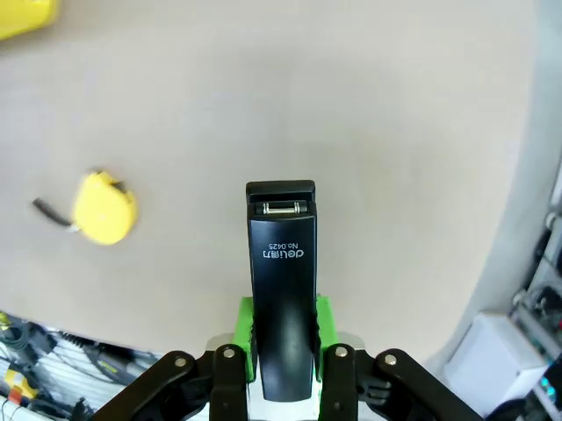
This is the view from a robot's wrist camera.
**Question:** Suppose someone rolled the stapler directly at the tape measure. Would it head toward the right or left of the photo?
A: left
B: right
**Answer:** A: left

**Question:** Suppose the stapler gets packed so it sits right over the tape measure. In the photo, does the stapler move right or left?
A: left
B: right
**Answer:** A: left

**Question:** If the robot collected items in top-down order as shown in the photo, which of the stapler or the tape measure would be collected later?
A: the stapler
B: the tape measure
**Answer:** A: the stapler

